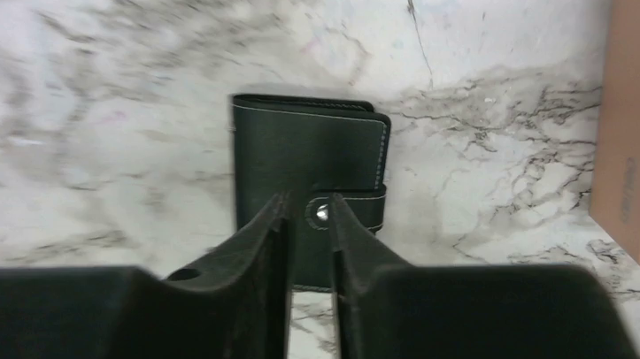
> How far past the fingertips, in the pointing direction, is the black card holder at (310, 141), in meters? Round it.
0.04 meters in the pointing direction.
